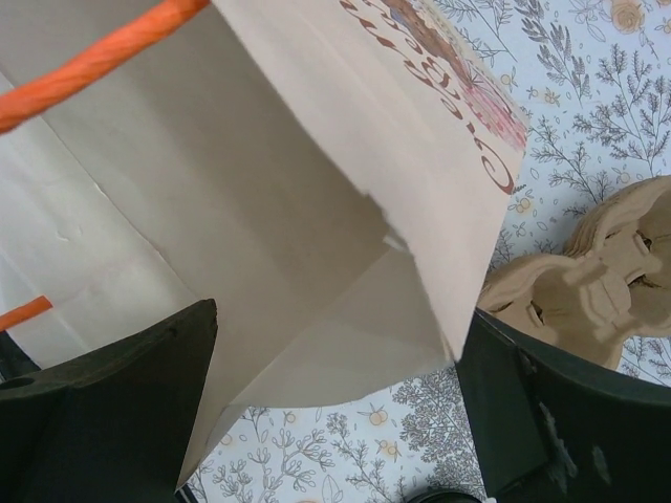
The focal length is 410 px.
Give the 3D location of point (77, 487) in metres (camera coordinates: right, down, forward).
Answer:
(-0.046, 0.041, 0.072)

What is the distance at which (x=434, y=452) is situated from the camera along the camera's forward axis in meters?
0.344

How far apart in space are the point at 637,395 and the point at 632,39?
41.3cm

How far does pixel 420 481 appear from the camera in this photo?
34.3cm

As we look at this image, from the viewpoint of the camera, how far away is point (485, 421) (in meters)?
0.113

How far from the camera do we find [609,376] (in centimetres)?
8.2

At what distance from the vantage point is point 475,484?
0.346 meters

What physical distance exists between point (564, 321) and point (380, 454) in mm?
181

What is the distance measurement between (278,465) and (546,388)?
0.307 meters

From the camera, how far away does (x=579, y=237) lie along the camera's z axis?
0.300 meters

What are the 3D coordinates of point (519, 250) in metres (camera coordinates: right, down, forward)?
(0.156, -0.004, 0.348)

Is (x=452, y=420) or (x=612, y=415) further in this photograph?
(x=452, y=420)

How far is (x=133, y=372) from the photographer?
0.089 m

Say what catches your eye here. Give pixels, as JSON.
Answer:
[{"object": "bag", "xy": [304, 241]}]

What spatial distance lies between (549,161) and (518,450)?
1.046ft

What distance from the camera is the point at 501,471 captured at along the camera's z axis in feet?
0.334

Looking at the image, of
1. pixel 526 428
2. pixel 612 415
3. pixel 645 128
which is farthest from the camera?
pixel 645 128

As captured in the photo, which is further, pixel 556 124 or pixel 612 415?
pixel 556 124
